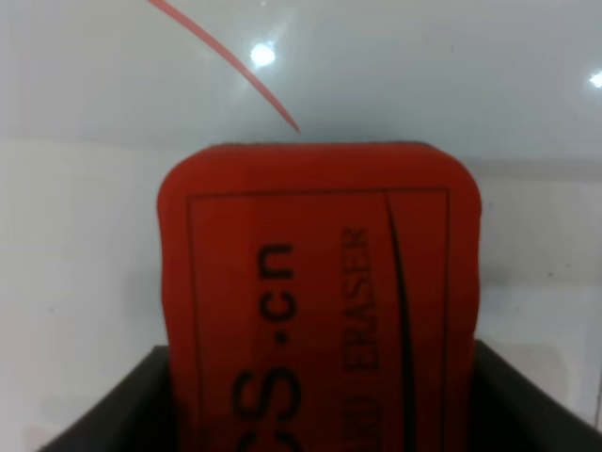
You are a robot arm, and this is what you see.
Q1. Give me the depth of the spot at column 71, row 121. Reply in plain English.
A1. Its depth is about 13.9 cm.

Q2. From this vantage point, how far off is the spot at column 233, row 102? Reply in plain English.
A2. Depth: 13.9 cm.

Q3. Next, the distance between the spot at column 212, row 407 and the spot at column 198, row 422. Reply in plain English.
A3. The distance is about 0.3 cm.

